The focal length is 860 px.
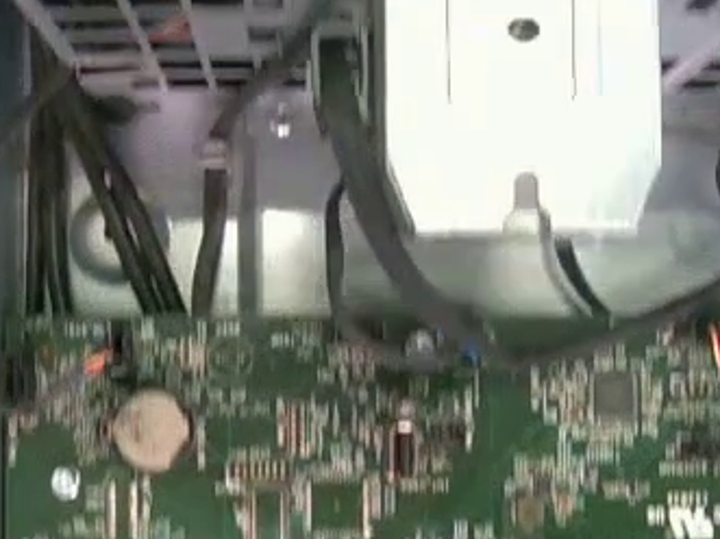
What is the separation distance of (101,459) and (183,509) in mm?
26

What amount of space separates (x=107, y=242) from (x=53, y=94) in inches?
1.70

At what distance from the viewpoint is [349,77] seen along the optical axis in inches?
6.82

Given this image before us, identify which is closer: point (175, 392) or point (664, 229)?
point (175, 392)

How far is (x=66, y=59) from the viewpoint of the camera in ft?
0.718

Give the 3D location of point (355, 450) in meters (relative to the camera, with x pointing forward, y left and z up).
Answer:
(0.230, 0.001, -0.049)

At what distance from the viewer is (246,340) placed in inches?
9.13

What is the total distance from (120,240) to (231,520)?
84mm

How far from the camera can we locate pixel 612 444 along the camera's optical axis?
0.234 meters

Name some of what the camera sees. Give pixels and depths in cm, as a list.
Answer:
- green motherboard (272, 470): 22.8 cm

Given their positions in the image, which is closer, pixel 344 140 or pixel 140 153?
pixel 344 140

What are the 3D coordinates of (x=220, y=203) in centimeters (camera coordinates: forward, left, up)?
(25.0, 4.1, 1.9)

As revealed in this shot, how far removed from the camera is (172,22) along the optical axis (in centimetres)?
19.9

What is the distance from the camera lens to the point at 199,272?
0.804ft

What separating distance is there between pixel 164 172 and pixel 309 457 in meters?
0.094

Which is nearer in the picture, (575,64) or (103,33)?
(575,64)

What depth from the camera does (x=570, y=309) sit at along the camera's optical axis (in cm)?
25.0

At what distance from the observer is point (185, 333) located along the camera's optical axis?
0.231m
